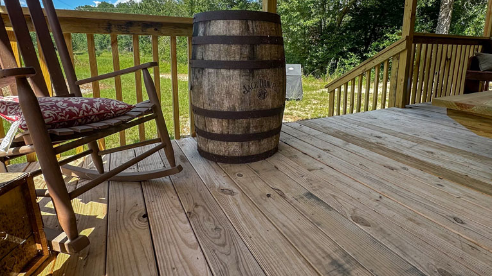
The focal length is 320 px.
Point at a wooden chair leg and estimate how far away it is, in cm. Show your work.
Position in the image: (50, 167)
Opposite edges: (20, 78), (78, 250)
Apparent size = √((78 - 20)² + (250 - 78)²) = 182 px
Physical size ≈ 63.3 cm
Depth = focal length × physical size / apparent size = 320 × 63.3 / 182 = 111.3 cm
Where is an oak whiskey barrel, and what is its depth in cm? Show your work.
Position in the image: (237, 84)
Opposite edges: (237, 11), (237, 162)
Apparent size = 162 - 11 = 151 px
Physical size ≈ 84.7 cm
Depth = focal length × physical size / apparent size = 320 × 84.7 / 151 = 179.5 cm
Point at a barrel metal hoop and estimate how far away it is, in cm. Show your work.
Position in the image: (237, 64)
Opposite edges: (191, 63), (284, 64)
Apparent size = √((284 - 191)² + (64 - 63)²) = 93 px
Physical size ≈ 50.9 cm
Depth = focal length × physical size / apparent size = 320 × 50.9 / 93 = 175.1 cm
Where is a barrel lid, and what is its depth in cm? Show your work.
Position in the image: (236, 15)
Opposite edges: (193, 15), (280, 16)
Apparent size = √((280 - 193)² + (16 - 15)²) = 87 px
Physical size ≈ 47.4 cm
Depth = focal length × physical size / apparent size = 320 × 47.4 / 87 = 174.3 cm
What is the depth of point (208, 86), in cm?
178.1
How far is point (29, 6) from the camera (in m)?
1.583
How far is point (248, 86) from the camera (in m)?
1.756
